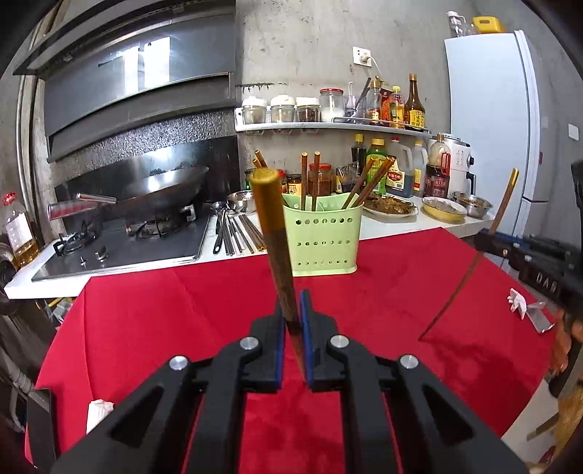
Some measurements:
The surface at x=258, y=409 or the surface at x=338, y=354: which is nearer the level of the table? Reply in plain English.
The surface at x=258, y=409 is lower.
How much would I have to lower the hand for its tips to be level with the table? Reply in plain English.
I'd estimate 6.1 in.
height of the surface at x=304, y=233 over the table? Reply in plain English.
Its height is 3.3 in.
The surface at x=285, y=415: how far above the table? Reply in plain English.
It's 0.0 in up.
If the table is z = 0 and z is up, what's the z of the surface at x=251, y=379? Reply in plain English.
Its height is 7.1 in.
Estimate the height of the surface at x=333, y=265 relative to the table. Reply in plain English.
It's 0.7 in up.
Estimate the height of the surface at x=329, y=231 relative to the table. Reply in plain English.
Its height is 3.5 in.
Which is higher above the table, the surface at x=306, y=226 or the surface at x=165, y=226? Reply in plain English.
The surface at x=306, y=226 is higher.
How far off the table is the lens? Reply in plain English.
The camera is at 9.8 in.
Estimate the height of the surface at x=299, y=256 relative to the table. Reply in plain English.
It's 1.6 in up.
